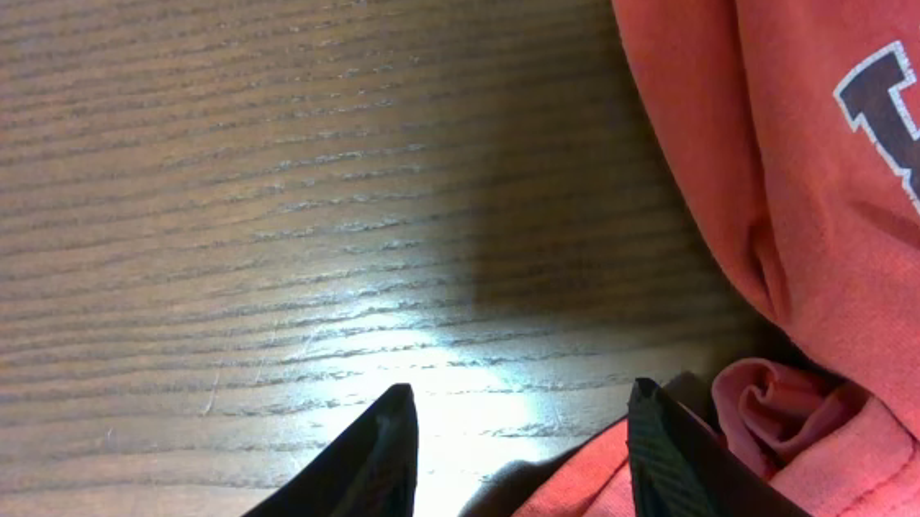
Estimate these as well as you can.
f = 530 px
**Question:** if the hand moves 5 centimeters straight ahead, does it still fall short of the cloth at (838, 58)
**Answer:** No.

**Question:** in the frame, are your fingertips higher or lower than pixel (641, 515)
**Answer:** Higher.

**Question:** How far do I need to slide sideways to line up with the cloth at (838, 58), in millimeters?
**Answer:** 63 millimeters to the right.

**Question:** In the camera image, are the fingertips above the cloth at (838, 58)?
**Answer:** No.

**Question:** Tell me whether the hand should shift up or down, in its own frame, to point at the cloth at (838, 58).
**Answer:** Up.

